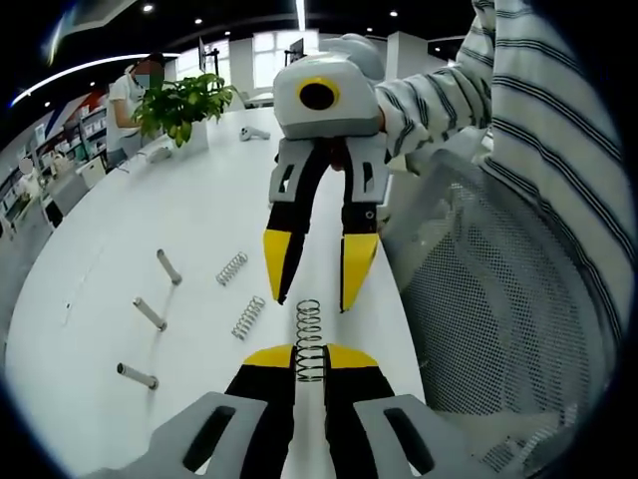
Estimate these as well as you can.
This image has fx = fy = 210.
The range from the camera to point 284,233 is 14cm.
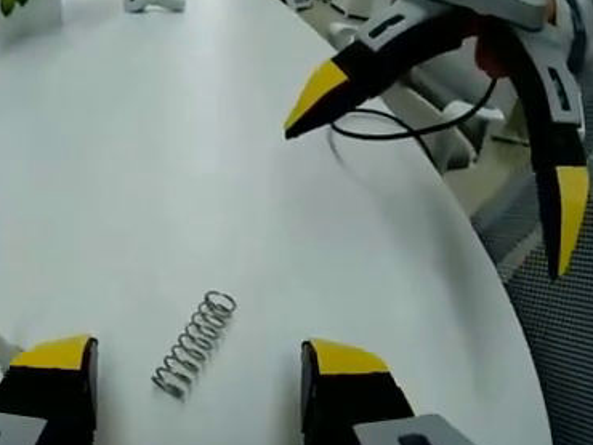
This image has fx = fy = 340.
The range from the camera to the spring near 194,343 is 15cm.
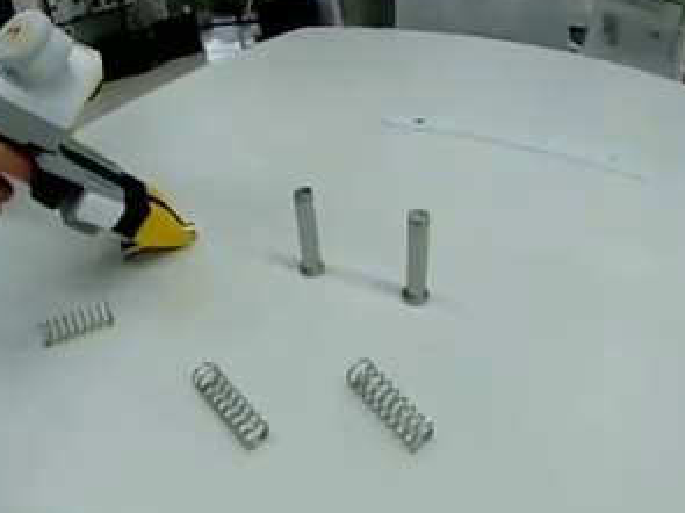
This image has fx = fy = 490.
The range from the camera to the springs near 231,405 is 23cm.
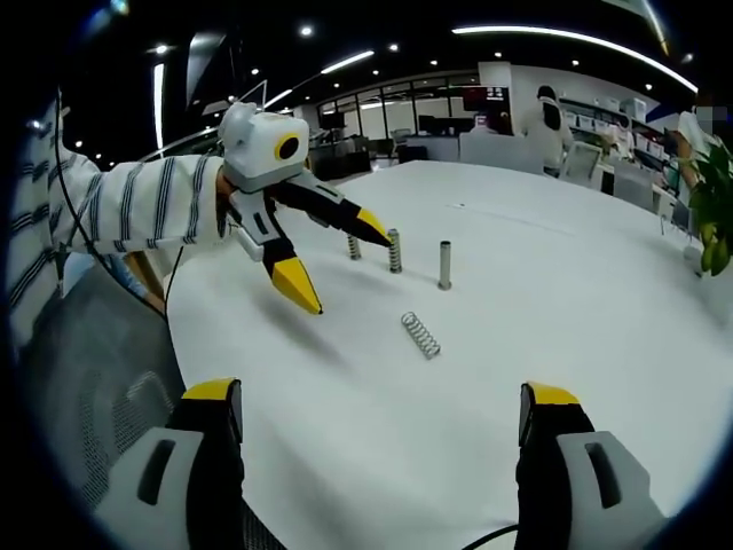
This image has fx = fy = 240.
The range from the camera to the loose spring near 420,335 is 22cm.
